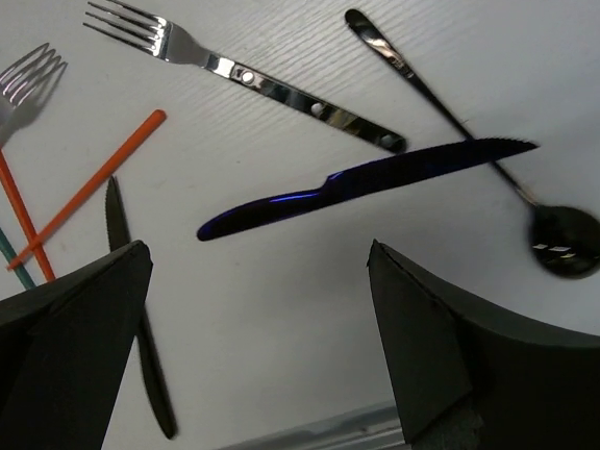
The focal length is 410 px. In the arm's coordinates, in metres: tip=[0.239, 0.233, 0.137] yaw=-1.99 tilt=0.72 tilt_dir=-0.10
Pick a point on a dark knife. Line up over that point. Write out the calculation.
Dark knife: at (149, 360)
Going straight down, the gripper lands at: (317, 197)
Gap right in the picture ~ -0.131 m
Gap up in the picture ~ -0.139 m
Picture right, in the arm's axes = (cos(yaw), sin(yaw)) = (cos(-1.99), sin(-1.99)) = (-0.407, -0.913)
Picture up, in the arm's axes = (-sin(yaw), cos(yaw)) = (0.913, -0.407)
Move = gap right * picture right + gap up * picture up = -0.131 * (-0.407, -0.913) + (-0.139) * (0.913, -0.407) = (-0.074, 0.176) m
New position = tip + move = (0.239, 0.233) + (-0.074, 0.176) = (0.165, 0.409) m
Length of the move = sqrt((-0.074)**2 + 0.176**2) = 0.191 m
Lined up before the move (within 0.02 m)? 0.191 >= 0.02, so no
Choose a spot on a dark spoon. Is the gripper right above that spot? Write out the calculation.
Dark spoon: at (567, 242)
Going straight down, the gripper lands at: (317, 197)
Gap right in the picture ~ 0.145 m
Gap up in the picture ~ -0.018 m
Picture right, in the arm's axes = (cos(yaw), sin(yaw)) = (cos(-1.99), sin(-1.99)) = (-0.407, -0.913)
Picture up, in the arm's axes = (-sin(yaw), cos(yaw)) = (0.913, -0.407)
Move = gap right * picture right + gap up * picture up = 0.145 * (-0.407, -0.913) + (-0.018) * (0.913, -0.407) = (-0.075, -0.125) m
New position = tip + move = (0.239, 0.233) + (-0.075, -0.125) = (0.164, 0.108) m
Length of the move = sqrt((-0.075)**2 + (-0.125)**2) = 0.146 m
Lined up (within 0.02 m)? 0.146 >= 0.02, so no
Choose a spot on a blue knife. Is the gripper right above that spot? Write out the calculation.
Blue knife: at (360, 186)
Going straight down, the gripper lands at: (317, 197)
Gap right in the picture ~ 0.027 m
Gap up in the picture ~ 0.009 m
Picture right, in the arm's axes = (cos(yaw), sin(yaw)) = (cos(-1.99), sin(-1.99)) = (-0.407, -0.913)
Picture up, in the arm's axes = (-sin(yaw), cos(yaw)) = (0.913, -0.407)
Move = gap right * picture right + gap up * picture up = 0.027 * (-0.407, -0.913) + 0.009 * (0.913, -0.407) = (-0.003, -0.028) m
New position = tip + move = (0.239, 0.233) + (-0.003, -0.028) = (0.236, 0.205) m
Length of the move = sqrt((-0.003)**2 + (-0.028)**2) = 0.028 m
Lined up (within 0.02 m)? 0.028 >= 0.02, so no
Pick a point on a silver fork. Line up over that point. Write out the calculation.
Silver fork: at (247, 76)
Going straight down, the gripper lands at: (317, 197)
Gap right in the picture ~ -0.045 m
Gap up in the picture ~ 0.075 m
Picture right, in the arm's axes = (cos(yaw), sin(yaw)) = (cos(-1.99), sin(-1.99)) = (-0.407, -0.913)
Picture up, in the arm's axes = (-sin(yaw), cos(yaw)) = (0.913, -0.407)
Move = gap right * picture right + gap up * picture up = -0.045 * (-0.407, -0.913) + 0.075 * (0.913, -0.407) = (0.087, 0.011) m
New position = tip + move = (0.239, 0.233) + (0.087, 0.011) = (0.326, 0.244) m
Length of the move = sqrt(0.087**2 + 0.011**2) = 0.088 m
Lined up before the move (within 0.02 m)? 0.088 >= 0.02, so no
